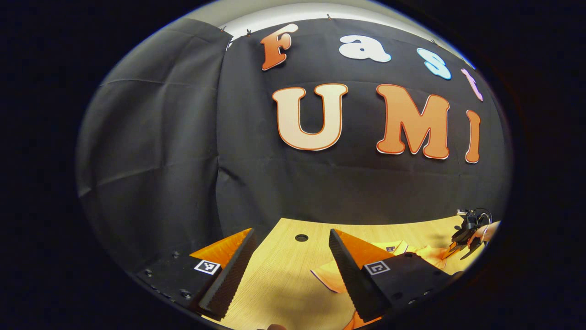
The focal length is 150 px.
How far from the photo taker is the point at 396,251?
36.7 cm

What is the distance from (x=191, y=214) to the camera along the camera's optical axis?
0.527m

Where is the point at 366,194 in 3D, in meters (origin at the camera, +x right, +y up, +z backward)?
(0.329, -0.131, -0.596)

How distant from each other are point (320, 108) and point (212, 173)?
0.606 m

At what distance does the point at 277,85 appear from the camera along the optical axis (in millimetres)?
606

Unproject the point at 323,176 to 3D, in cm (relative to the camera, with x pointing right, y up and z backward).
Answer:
(13.6, -4.1, -64.5)

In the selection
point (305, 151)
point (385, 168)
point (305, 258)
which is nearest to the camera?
point (305, 258)

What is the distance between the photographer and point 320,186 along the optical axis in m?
0.664

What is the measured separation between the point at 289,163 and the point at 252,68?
2.117ft

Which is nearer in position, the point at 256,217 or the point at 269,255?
the point at 269,255

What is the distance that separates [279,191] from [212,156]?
15.73 inches

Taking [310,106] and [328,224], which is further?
[328,224]

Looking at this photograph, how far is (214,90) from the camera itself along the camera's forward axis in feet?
1.879

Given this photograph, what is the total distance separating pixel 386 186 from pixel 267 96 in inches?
29.31

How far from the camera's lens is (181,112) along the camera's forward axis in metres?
0.449

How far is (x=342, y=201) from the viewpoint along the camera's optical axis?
2.120 feet

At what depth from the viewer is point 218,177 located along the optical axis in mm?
685

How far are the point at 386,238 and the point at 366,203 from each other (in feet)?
0.719

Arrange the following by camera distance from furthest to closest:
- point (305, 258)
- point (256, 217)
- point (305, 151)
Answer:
1. point (256, 217)
2. point (305, 151)
3. point (305, 258)

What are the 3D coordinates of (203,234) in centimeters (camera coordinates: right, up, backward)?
(-45.7, -37.7, -56.5)

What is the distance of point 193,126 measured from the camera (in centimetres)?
52.0

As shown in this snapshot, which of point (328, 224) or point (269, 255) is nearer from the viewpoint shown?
point (269, 255)

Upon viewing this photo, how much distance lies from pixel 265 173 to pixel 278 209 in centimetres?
23.5
